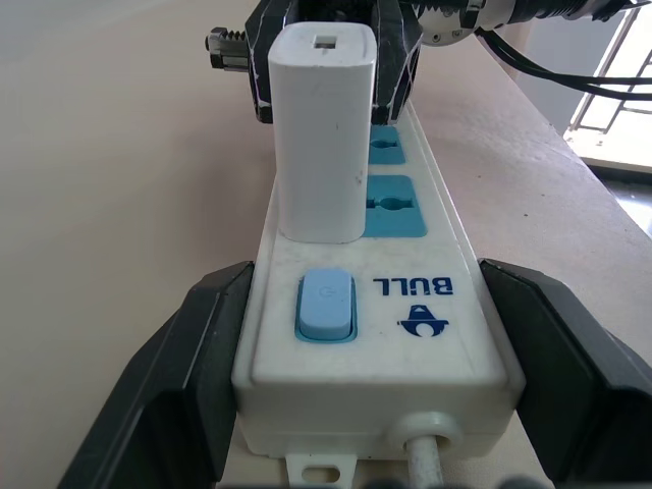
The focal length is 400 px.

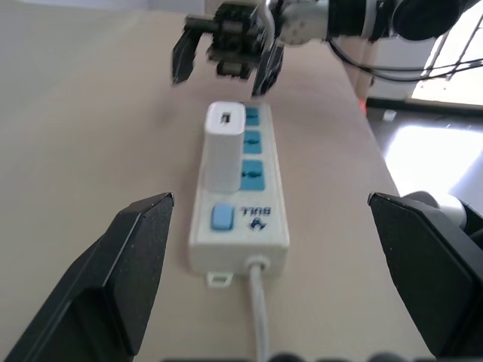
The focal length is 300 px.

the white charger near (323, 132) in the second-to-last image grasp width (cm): 2
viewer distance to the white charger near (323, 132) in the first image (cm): 9
